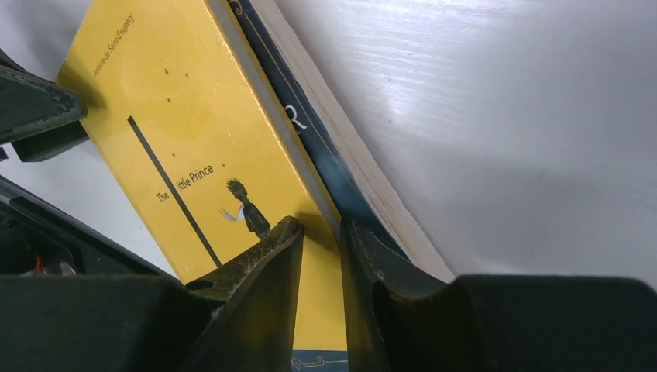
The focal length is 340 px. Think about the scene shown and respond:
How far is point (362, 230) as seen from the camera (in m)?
0.123

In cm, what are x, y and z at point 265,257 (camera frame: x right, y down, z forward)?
(-1.7, 2.1, 9.4)

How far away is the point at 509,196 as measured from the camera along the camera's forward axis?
5.64 inches

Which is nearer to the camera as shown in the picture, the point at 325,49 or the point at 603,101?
the point at 603,101

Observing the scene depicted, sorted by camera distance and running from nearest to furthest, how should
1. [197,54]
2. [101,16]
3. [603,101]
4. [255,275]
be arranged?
[255,275] → [603,101] → [197,54] → [101,16]

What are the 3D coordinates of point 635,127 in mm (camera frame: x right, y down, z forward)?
(109, -20, 116)

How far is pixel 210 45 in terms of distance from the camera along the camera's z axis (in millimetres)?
137

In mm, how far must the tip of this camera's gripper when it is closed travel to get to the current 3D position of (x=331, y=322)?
55

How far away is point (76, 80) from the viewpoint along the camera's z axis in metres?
0.201

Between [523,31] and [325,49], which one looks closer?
[523,31]

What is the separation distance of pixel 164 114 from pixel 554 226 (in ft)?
0.620

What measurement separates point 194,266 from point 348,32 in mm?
162

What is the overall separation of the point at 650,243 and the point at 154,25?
22.3cm

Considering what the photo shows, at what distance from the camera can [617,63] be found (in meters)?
0.112

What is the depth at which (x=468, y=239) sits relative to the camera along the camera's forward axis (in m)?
0.159

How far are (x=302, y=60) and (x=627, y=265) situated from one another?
0.523 feet

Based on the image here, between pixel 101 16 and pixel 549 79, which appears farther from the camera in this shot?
pixel 101 16

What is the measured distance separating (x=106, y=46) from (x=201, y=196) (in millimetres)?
92

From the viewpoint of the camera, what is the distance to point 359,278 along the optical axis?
88 millimetres

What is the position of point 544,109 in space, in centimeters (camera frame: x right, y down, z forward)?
(8.3, -2.8, 12.6)

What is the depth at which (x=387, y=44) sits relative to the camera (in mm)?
143

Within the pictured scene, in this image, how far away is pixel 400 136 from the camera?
15.5 centimetres

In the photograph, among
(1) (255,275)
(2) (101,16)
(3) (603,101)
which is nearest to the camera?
(1) (255,275)

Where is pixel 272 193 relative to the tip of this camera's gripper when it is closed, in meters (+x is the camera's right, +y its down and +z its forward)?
(-0.022, -0.014, 0.003)

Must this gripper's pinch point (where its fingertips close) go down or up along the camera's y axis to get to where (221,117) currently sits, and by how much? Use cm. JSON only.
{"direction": "up", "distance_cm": 4.8}

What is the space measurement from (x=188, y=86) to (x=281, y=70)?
46 millimetres

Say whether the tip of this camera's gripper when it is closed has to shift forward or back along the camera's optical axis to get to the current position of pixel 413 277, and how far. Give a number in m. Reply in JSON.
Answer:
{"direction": "back", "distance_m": 0.068}
